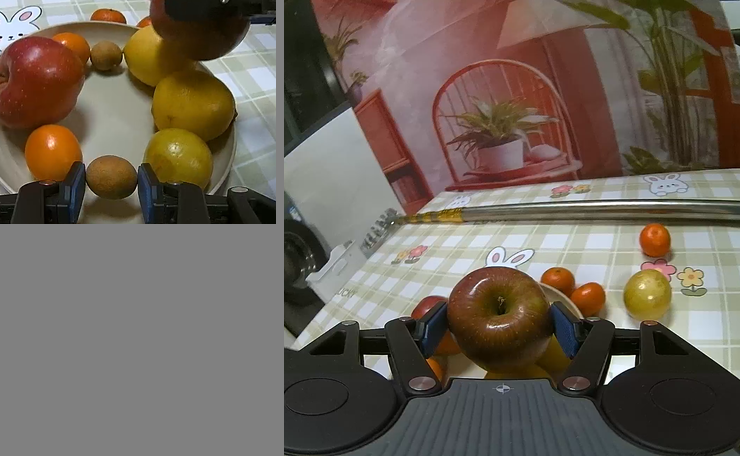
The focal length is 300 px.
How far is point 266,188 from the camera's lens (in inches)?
7.97

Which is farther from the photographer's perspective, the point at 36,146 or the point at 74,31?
the point at 74,31

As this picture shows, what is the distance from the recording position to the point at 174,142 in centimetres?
15.9

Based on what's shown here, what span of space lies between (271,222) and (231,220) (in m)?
0.013

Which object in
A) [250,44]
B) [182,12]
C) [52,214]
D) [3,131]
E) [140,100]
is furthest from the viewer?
[250,44]

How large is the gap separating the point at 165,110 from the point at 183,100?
0.046 ft

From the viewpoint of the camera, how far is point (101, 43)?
0.233 metres

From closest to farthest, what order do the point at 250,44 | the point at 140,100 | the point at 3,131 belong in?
the point at 3,131 < the point at 140,100 < the point at 250,44

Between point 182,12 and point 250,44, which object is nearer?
point 182,12

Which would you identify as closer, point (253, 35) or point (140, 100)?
point (140, 100)

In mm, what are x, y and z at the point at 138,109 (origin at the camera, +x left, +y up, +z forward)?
(-1, 2, 224)

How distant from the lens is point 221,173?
0.177m

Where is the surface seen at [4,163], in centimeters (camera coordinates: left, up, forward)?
(7.9, -3.1, 16.2)

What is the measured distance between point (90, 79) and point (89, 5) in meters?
0.124

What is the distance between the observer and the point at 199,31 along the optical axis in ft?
0.519

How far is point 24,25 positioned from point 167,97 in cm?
17.1

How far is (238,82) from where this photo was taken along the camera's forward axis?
274 mm

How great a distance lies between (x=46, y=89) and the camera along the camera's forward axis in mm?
159

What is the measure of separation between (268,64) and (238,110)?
0.096m

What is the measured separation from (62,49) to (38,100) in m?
0.034

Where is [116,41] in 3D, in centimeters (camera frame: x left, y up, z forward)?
(1.8, 6.2, 25.5)

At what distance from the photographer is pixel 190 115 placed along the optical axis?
0.179 metres

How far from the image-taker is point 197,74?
19.2 cm
